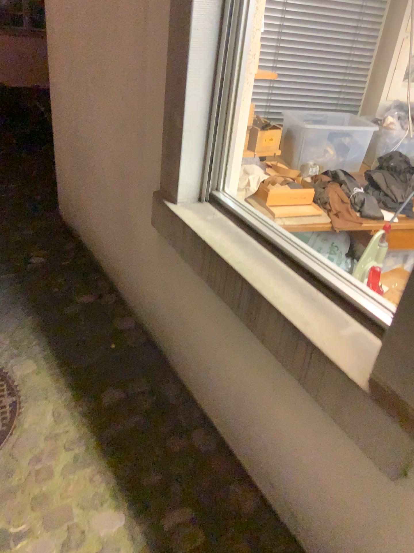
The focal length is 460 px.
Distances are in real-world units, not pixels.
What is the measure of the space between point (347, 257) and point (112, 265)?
1394mm

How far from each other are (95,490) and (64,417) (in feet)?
1.11

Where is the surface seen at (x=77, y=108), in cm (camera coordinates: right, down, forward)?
(-71, -89, 251)

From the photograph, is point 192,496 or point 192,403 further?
point 192,403

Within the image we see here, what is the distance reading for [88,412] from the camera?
165 cm

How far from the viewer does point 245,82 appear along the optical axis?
5.14 feet

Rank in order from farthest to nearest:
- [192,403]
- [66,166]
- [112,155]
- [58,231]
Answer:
[58,231] → [66,166] → [112,155] → [192,403]

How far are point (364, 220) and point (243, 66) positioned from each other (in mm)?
1148

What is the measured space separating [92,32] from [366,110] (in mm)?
2033

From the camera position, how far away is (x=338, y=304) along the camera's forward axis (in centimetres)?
115

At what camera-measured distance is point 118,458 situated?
4.86ft

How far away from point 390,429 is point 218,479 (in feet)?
2.43

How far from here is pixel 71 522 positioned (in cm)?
128

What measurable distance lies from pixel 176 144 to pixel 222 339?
0.64 metres

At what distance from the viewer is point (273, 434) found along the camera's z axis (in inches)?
49.8

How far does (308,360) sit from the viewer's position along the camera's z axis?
1023mm

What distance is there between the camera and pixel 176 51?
4.62ft

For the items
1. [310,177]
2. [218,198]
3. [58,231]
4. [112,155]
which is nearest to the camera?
[218,198]

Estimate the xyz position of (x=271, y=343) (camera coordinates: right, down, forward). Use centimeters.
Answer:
(16, 18, 115)

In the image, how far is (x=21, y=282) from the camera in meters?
2.44

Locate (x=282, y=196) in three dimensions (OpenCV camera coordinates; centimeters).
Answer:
(37, -36, 222)
